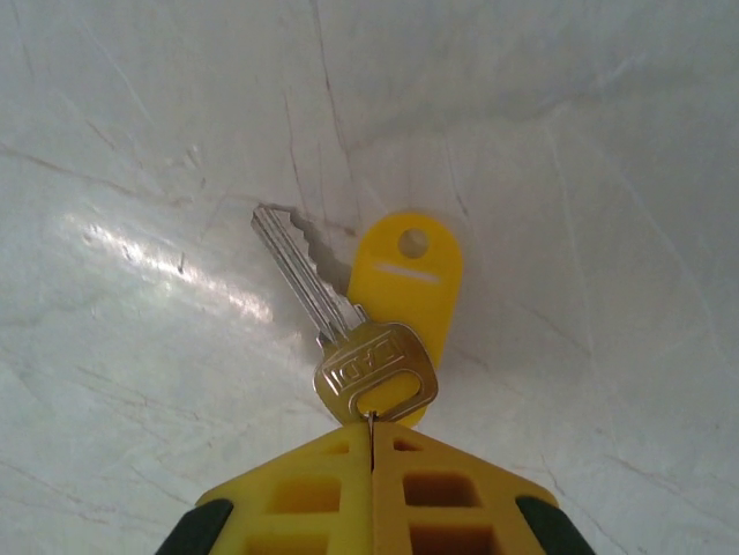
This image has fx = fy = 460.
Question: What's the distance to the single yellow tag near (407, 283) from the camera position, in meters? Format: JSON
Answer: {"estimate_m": 0.09}

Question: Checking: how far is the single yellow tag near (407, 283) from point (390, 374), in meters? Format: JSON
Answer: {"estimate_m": 0.02}

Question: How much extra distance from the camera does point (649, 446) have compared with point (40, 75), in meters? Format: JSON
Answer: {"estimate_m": 0.03}

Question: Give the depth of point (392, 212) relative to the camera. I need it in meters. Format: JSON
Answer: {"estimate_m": 0.09}

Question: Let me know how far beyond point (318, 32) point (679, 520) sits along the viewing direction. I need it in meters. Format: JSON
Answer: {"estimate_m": 0.04}

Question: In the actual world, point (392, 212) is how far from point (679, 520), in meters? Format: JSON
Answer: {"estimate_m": 0.12}

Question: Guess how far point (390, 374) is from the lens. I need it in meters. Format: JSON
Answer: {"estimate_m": 0.10}

